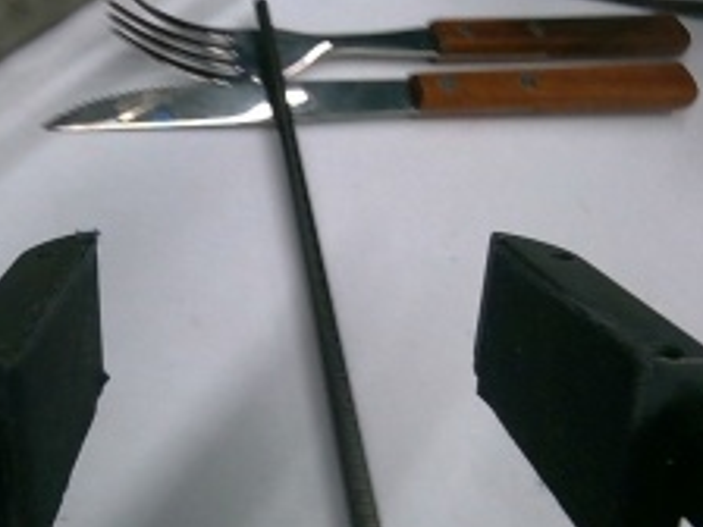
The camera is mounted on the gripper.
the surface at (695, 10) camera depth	28.2 centimetres
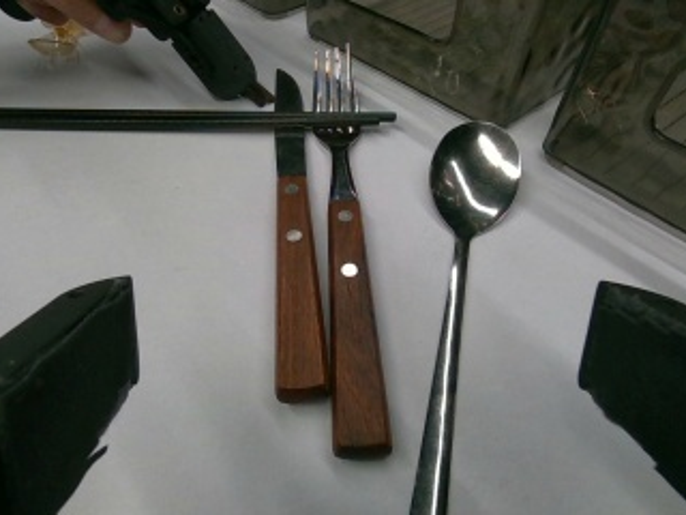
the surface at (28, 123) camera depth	23.5 centimetres
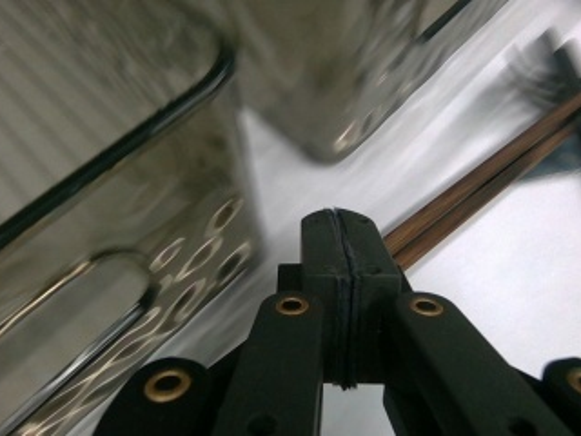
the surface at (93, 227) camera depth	6.1 centimetres
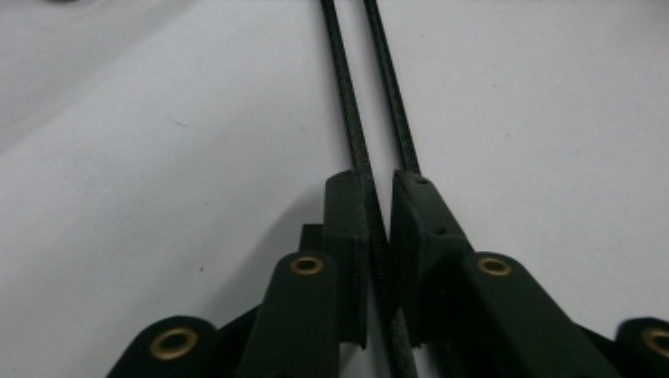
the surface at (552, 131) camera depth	13.6 centimetres
